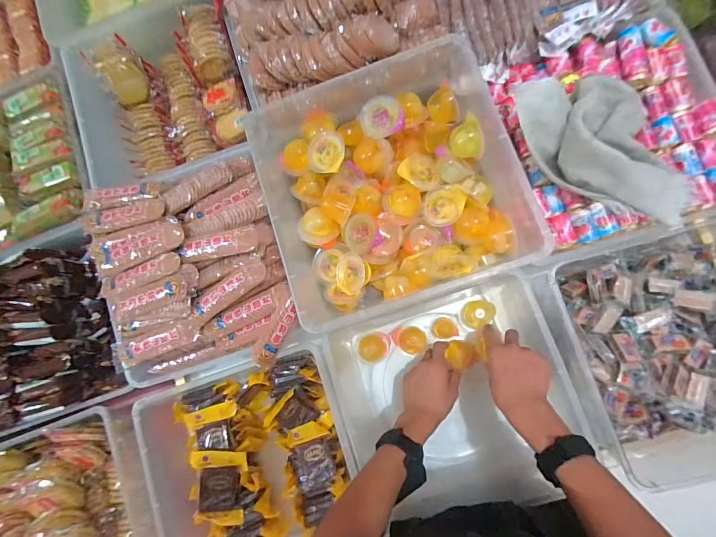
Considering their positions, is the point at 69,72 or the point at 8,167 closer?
the point at 69,72

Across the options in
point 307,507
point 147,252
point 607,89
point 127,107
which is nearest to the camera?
point 607,89

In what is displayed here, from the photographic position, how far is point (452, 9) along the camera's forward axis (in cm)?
51.8

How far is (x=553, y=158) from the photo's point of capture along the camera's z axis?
48.0 cm

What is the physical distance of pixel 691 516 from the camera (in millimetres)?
1065

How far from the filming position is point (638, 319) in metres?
0.510

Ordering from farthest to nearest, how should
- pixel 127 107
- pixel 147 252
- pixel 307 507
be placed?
pixel 127 107
pixel 307 507
pixel 147 252

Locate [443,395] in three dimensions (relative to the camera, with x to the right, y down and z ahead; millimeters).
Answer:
(120, 181, 528)

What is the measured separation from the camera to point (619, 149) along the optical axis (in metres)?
0.444

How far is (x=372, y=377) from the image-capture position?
0.629 meters

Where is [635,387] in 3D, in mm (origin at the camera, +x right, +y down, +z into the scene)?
(365, 158, 497)

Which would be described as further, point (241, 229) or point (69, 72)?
point (69, 72)

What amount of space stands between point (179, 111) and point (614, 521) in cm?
80.5

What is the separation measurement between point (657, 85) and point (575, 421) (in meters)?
0.452

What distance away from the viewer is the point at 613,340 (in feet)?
1.667

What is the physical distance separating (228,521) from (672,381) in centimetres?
64.5

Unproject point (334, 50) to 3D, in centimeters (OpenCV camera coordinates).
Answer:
(-3.3, -28.7, 48.1)

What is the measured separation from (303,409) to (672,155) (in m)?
0.619

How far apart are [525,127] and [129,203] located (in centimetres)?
55.9

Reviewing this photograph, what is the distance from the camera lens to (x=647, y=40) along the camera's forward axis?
0.503 m

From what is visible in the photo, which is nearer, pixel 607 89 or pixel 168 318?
pixel 607 89

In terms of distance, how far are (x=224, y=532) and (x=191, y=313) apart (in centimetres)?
35.3

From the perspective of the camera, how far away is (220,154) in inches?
21.91
